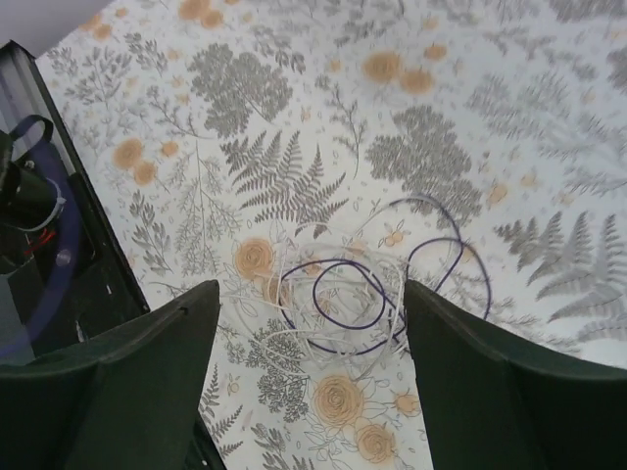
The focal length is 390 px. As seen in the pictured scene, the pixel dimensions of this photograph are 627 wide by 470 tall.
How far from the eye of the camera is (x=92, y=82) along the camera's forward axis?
0.50 meters

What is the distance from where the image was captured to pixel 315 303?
1.114ft

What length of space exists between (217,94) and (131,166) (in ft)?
0.42

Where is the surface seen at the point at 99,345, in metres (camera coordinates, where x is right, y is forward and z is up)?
(-0.047, 0.083, -0.023)

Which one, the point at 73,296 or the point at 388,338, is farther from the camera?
the point at 73,296

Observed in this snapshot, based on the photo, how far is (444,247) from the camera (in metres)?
0.33

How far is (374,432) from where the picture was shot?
297mm

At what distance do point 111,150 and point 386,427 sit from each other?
16.67 inches

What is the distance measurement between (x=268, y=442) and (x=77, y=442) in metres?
0.28

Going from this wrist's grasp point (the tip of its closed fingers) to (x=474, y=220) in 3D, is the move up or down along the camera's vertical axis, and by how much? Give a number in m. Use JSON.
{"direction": "up", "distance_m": 0.035}

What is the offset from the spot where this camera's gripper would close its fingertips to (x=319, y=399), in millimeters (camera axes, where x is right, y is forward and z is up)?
(6, 165, -112)

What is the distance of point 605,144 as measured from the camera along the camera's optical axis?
32.1 cm

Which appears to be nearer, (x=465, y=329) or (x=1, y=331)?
(x=465, y=329)

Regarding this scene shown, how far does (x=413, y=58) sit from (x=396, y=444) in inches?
14.18

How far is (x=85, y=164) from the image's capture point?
1.511 feet

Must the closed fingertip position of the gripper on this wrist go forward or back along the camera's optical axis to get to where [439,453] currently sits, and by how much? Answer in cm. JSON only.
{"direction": "back", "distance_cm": 4.2}

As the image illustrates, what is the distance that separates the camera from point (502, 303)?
303 millimetres

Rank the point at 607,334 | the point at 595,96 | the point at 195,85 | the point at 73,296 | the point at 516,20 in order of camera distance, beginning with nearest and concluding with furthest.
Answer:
the point at 607,334
the point at 595,96
the point at 516,20
the point at 73,296
the point at 195,85

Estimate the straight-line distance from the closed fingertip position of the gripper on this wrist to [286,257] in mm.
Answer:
212

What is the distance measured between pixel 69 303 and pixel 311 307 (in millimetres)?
266

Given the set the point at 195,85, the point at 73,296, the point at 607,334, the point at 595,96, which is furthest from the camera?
the point at 195,85

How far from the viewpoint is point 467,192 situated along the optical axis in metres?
0.34

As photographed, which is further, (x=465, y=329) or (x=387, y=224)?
(x=387, y=224)

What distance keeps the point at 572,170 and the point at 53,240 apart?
0.53 meters

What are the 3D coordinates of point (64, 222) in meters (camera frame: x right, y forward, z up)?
(-0.283, 0.432, 0.019)

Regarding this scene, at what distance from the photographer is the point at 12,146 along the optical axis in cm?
37.2

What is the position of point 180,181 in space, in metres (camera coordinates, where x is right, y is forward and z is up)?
(-0.145, 0.417, 0.063)
